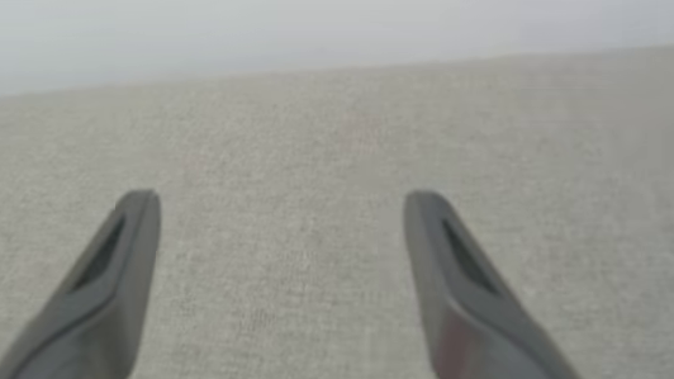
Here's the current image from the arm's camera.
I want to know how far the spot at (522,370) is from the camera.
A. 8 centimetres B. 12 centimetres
A
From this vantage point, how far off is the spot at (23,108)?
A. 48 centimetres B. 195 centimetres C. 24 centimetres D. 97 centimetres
A
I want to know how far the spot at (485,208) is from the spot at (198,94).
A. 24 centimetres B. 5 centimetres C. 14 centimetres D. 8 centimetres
A
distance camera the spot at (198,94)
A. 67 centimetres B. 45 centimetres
B
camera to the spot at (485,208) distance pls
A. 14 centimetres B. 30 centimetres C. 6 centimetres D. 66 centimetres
B
